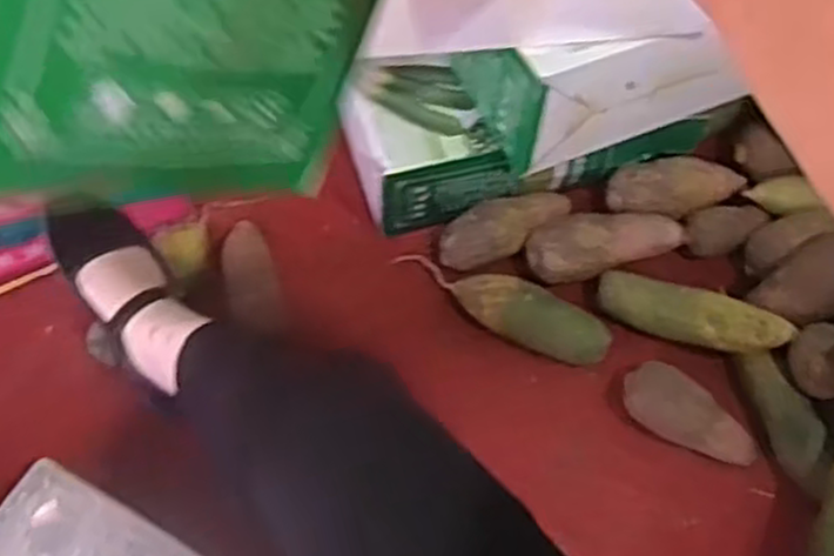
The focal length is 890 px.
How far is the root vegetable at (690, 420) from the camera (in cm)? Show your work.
Opposite edges: (625, 374), (754, 462)
Real span ≈ 15.7 cm
Span in pixels = √((754 − 625)² + (462 − 374)²) = 156 px
Distance from the camera = focal length × real span ÷ span in pixels = 890 × 15.7 ÷ 156 = 89.6 cm
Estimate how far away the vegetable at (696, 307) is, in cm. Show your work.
Opposite edges: (596, 292), (793, 337)
Real span ≈ 20.9 cm
Span in pixels = √((793 − 596)² + (337 − 292)²) = 202 px
Distance from the camera = focal length × real span ÷ span in pixels = 890 × 20.9 ÷ 202 = 92.1 cm
